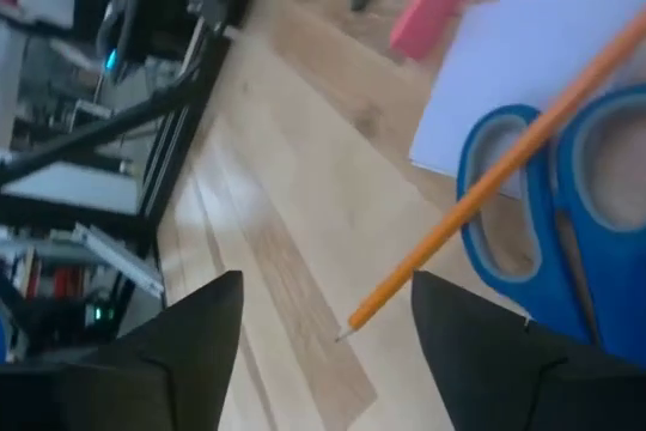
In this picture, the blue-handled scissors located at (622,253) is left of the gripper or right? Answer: right
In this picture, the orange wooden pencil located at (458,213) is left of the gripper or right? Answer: right
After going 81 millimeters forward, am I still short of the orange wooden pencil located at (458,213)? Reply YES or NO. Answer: NO
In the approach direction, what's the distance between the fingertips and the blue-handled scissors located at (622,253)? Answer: 0.6 centimeters
